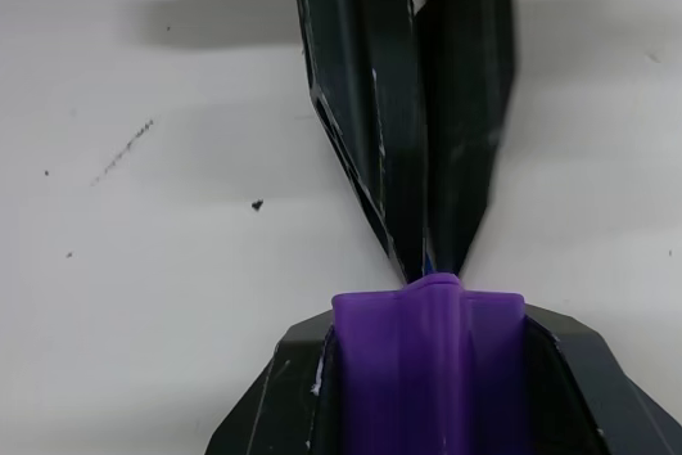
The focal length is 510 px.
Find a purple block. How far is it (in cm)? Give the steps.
Position in the image: (432, 347)
Endpoints: (343, 381), (522, 370)
Span in pixels = sqrt((522 - 343)^2 + (381 - 370)^2) = 179 px
Physical span: about 2.9 cm
Distance from the camera = focal length * physical span / span in pixels = 510 * 2.9 / 179 = 8.3 cm
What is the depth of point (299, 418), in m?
0.06
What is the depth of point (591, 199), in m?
0.11
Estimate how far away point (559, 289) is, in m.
0.10
